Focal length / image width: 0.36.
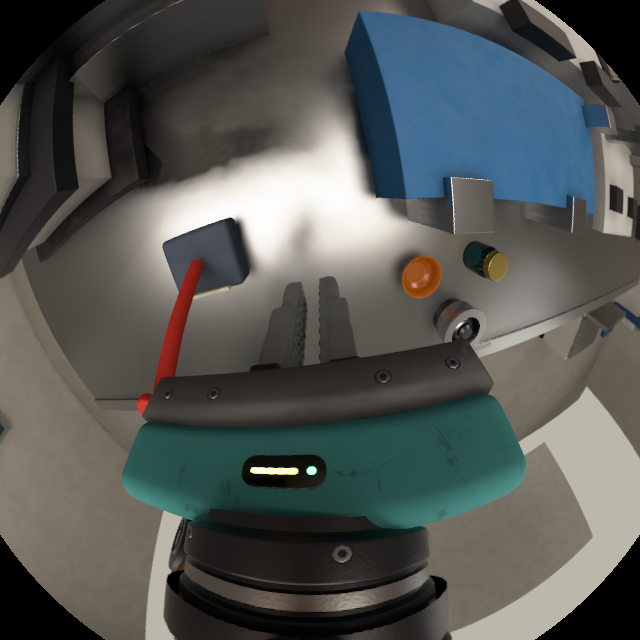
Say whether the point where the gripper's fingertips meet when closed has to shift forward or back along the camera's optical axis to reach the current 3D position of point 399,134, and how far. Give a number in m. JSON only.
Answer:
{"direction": "forward", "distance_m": 0.062}

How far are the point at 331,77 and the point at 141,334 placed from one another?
28.51 inches

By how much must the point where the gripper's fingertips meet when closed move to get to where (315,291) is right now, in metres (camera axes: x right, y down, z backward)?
(-0.005, -0.040, -0.315)

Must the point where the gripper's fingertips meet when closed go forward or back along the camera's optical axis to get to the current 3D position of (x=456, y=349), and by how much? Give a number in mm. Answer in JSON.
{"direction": "back", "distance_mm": 91}

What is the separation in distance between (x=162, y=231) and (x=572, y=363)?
5079 mm

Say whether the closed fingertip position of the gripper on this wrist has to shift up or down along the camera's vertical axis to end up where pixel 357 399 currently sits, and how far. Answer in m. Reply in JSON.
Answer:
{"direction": "down", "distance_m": 0.038}

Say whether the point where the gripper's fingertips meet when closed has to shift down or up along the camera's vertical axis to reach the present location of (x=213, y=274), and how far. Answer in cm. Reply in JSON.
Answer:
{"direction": "up", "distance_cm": 6.2}

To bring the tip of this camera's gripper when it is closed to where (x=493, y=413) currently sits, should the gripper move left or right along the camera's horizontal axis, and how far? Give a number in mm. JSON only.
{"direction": "right", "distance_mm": 45}

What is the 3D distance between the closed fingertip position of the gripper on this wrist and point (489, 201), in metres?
0.30

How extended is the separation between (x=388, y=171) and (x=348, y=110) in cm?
16.3

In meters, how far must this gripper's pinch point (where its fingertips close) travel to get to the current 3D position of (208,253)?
0.29

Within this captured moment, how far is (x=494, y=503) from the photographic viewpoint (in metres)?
3.62

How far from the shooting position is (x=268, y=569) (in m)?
0.02

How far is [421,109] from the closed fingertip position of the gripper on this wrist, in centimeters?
29.3

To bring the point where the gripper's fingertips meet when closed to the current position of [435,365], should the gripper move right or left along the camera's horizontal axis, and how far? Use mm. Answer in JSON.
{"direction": "right", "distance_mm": 36}

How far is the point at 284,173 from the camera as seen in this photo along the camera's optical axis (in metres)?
0.35

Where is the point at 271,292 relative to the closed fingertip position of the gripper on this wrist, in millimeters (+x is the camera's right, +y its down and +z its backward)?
(-94, -38, -310)

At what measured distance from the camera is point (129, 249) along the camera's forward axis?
380mm

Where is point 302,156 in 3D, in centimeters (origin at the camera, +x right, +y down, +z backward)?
(-3.1, -28.5, -33.5)

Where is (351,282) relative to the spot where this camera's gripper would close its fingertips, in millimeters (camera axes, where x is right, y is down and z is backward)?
(68, -58, -310)
